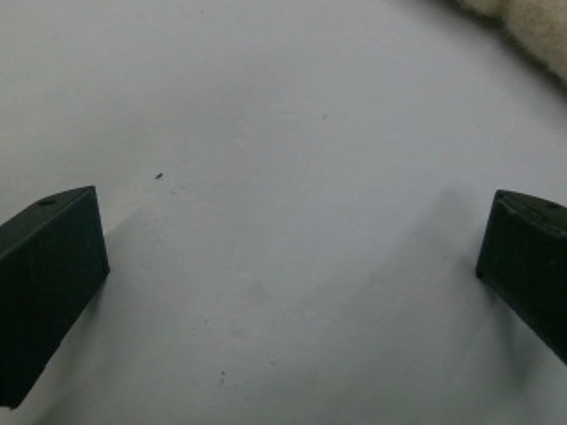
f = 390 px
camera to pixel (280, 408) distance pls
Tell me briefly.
Pixel (280, 408) is at a depth of 83 mm.
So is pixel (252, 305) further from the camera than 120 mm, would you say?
no
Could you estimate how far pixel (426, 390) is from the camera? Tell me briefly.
Pixel (426, 390) has a depth from the camera of 86 mm.
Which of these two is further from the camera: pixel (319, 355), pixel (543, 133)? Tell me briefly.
Of pixel (319, 355) and pixel (543, 133), the more remote from the camera is pixel (543, 133).
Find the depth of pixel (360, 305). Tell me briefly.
The camera is separated from pixel (360, 305) by 93 mm.
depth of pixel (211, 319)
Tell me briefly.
The range from the camera to pixel (211, 319) is 89 mm.
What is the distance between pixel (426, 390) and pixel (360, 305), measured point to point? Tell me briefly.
Pixel (360, 305) lies at a distance from pixel (426, 390) of about 23 mm.
